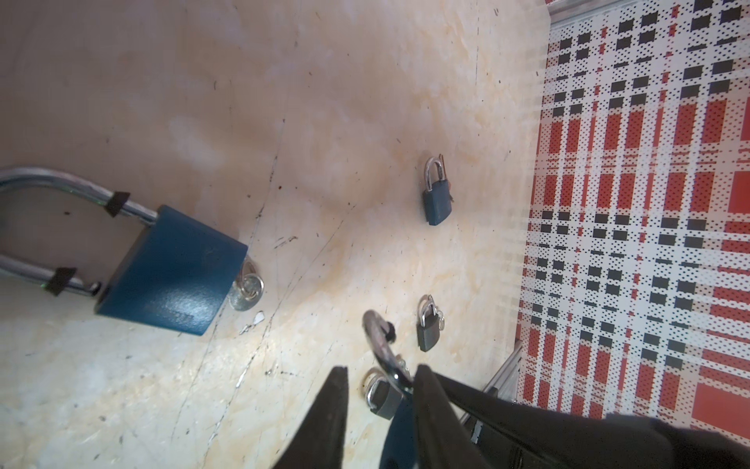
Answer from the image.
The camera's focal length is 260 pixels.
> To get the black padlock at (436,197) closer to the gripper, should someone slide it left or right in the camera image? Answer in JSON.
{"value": "left"}
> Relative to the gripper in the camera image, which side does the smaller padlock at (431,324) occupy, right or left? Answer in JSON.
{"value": "right"}
